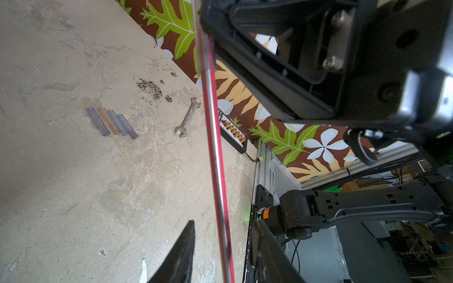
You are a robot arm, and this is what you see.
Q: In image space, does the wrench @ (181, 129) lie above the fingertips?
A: yes
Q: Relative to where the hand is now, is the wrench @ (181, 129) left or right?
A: left
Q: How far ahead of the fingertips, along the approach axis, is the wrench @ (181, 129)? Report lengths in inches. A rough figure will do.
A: 11 in
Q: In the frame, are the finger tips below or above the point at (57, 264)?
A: above
